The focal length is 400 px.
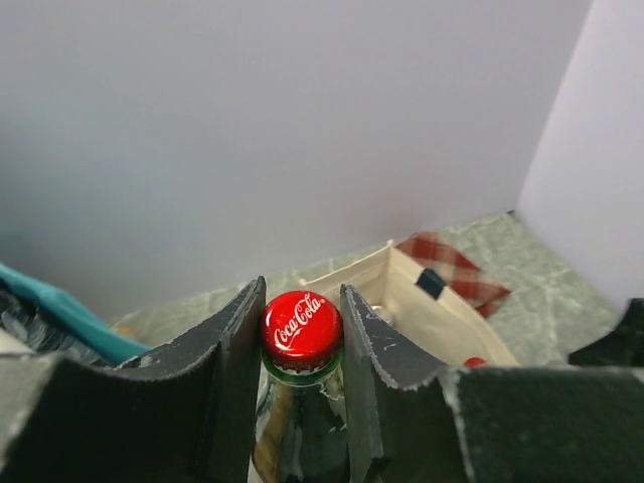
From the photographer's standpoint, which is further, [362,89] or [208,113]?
[362,89]

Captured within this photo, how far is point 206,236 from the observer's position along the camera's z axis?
76.0 centimetres

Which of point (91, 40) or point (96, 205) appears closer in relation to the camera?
point (91, 40)

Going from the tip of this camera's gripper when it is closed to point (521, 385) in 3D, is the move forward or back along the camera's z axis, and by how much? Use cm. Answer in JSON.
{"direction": "back", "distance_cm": 11.5}

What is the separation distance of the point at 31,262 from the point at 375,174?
2.129 feet

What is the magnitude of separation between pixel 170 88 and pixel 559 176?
2.639 feet

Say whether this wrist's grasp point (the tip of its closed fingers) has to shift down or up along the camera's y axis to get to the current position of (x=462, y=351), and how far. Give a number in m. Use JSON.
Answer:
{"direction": "down", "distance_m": 0.123}

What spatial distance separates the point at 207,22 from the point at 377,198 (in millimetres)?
462

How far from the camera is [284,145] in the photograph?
0.688 meters

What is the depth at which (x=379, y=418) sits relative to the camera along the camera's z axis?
3.1 centimetres

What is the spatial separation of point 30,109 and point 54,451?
656 millimetres

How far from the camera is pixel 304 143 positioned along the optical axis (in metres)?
0.698

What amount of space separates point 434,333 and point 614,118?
0.547m

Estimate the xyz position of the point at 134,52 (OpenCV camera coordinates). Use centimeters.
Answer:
(-25.2, -25.8, 52.6)

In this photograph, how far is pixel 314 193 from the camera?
0.778 m

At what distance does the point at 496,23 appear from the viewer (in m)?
0.669

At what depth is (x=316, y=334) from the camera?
0.305 ft

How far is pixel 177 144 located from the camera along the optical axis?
62.7 centimetres

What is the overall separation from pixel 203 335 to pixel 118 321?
818 millimetres

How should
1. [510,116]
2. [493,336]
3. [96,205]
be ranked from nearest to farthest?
1. [493,336]
2. [96,205]
3. [510,116]

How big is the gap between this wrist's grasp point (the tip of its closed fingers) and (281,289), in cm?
70.4

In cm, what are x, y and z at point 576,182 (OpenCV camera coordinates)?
(53.9, -12.9, 82.3)

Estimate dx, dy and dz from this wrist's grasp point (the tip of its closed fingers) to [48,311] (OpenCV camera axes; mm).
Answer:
(-239, 43, 202)

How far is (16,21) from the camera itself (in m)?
0.470

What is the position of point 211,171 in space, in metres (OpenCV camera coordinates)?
(-0.187, -0.124, 0.676)

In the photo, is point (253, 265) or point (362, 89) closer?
point (362, 89)

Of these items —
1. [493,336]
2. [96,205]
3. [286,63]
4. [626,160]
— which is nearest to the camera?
[493,336]
